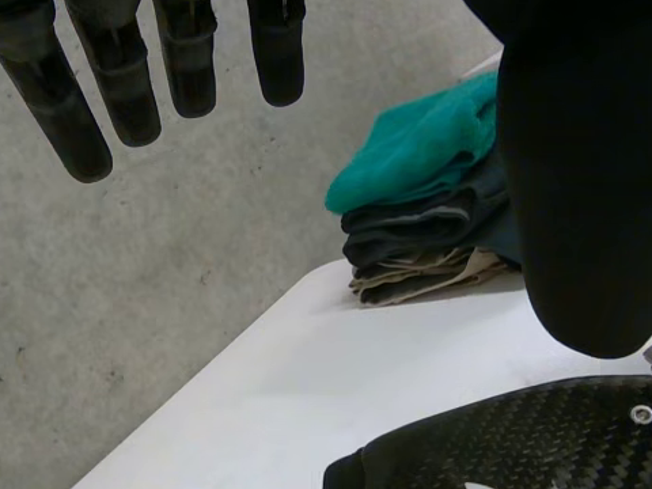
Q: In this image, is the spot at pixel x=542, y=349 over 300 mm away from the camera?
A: Yes.
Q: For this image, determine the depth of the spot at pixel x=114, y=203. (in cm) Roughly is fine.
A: Roughly 72 cm.
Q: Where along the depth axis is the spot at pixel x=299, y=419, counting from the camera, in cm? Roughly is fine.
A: Roughly 49 cm.
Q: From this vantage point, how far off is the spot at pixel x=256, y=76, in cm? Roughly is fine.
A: Roughly 100 cm.
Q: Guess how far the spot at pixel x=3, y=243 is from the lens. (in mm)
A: Roughly 596 mm.
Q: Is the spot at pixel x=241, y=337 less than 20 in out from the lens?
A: No.
